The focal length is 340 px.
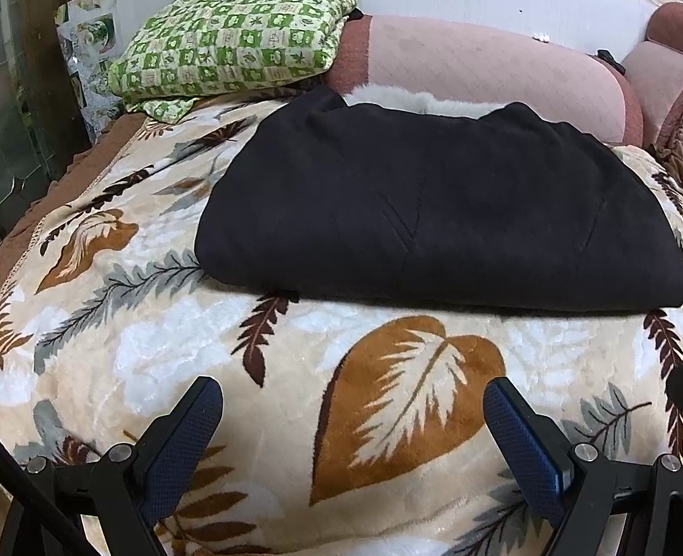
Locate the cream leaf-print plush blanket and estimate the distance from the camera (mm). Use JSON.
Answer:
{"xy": [405, 375], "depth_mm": 218}

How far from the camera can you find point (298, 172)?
260 millimetres

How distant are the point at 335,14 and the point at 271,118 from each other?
1.385 ft

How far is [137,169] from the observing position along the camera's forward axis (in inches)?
19.26

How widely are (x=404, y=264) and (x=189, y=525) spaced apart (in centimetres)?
22.6

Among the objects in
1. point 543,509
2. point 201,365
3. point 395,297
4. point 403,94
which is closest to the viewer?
point 543,509

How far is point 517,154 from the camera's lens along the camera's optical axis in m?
0.257

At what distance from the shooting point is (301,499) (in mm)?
167

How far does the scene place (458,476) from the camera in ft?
0.554

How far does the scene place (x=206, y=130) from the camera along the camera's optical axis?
0.551m

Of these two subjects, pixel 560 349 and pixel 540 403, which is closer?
pixel 540 403

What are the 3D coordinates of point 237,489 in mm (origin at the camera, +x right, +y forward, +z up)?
(-64, 170, -127)

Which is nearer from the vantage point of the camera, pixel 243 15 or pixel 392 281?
pixel 392 281

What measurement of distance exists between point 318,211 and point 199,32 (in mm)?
583

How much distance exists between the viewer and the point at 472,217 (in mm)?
228

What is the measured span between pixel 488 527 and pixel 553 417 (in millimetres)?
90

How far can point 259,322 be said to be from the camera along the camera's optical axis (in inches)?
10.09

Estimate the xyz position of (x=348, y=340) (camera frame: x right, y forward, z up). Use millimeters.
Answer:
(5, 243, -45)
